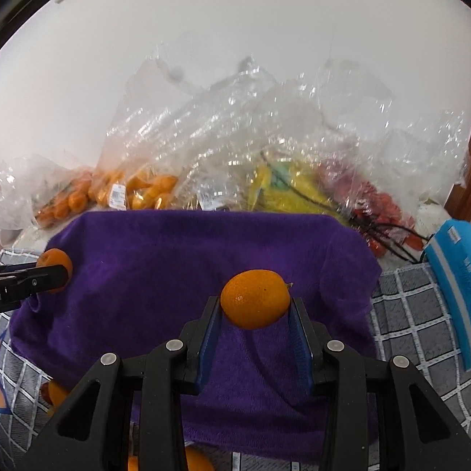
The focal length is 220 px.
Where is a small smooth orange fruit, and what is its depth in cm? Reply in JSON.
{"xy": [255, 298], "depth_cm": 10.6}
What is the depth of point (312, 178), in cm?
23.5
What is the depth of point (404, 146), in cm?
26.0
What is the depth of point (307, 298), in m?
0.197
